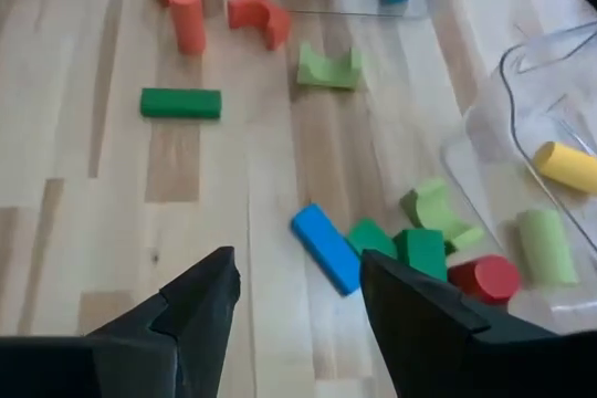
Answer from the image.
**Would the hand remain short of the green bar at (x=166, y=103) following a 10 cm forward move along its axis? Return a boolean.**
True

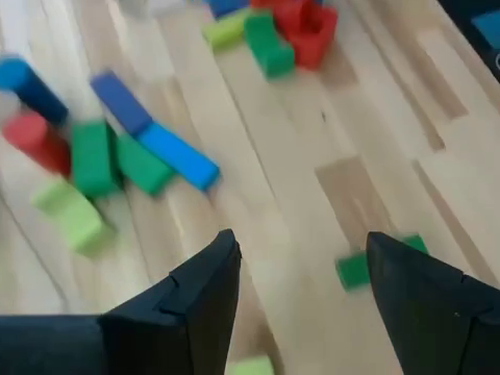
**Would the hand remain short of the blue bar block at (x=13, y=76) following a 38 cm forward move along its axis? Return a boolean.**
False

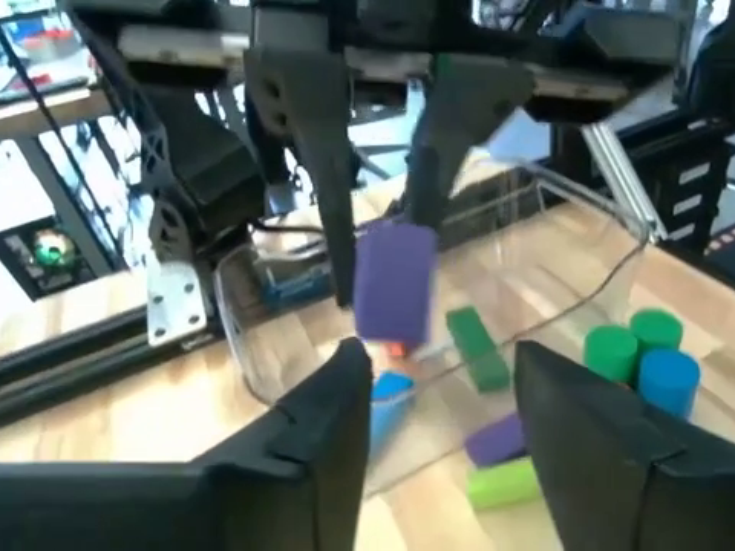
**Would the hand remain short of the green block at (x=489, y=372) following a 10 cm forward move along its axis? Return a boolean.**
True

